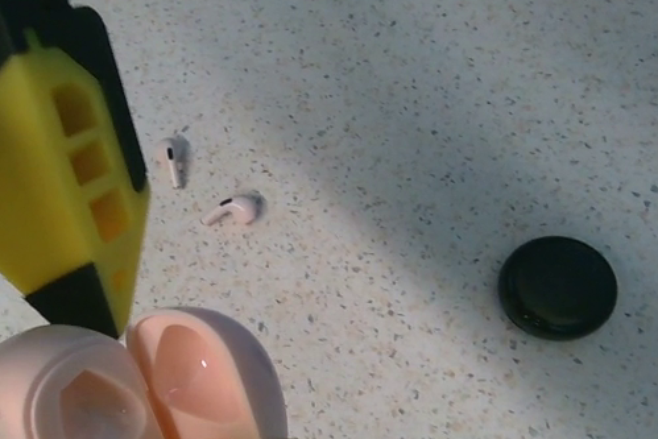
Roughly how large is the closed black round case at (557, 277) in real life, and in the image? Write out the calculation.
True size ≈ 4.8 cm
Edges: (557, 236), (557, 340)
Size in pixels = 340 − 236 = 104 px
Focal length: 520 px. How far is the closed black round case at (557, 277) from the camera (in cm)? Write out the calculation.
Distance from the camera = focal length × true size / size in pixels = 520 × 4.8 / 104 = 24.0 cm
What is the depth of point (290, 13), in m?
0.331
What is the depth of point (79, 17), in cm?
10.9
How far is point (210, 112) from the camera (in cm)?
32.2
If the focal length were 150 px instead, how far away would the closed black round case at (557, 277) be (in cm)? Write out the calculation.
Distance from the camera = focal length × true size / size in pixels = 150 × 4.8 / 104 = 6.9 cm
